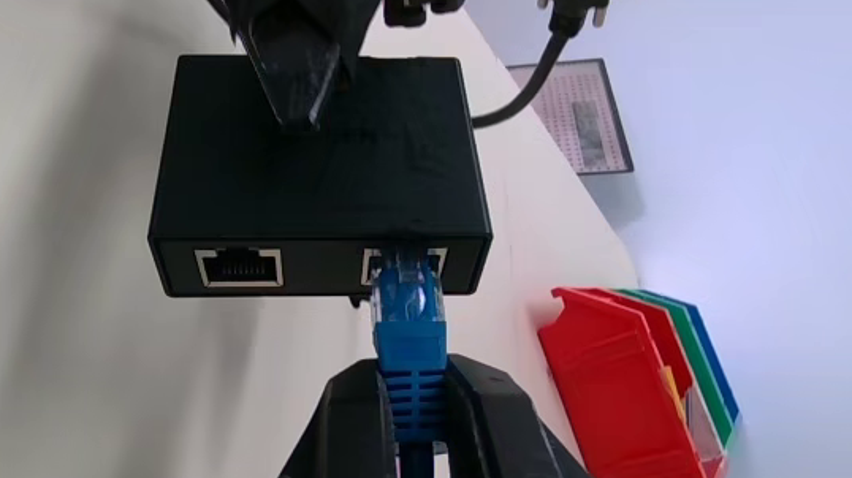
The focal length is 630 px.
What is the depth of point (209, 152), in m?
0.124
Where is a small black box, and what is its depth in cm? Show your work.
Position in the image: (263, 211)
Opposite edges: (159, 175), (479, 175)
Size in the image = 479 - 159 = 320 px
Actual size ≈ 6.3 cm
Distance = focal length * actual size / size in the image = 630 * 6.3 / 320 = 12.4 cm
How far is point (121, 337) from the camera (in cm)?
19.2
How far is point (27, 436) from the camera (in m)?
0.159
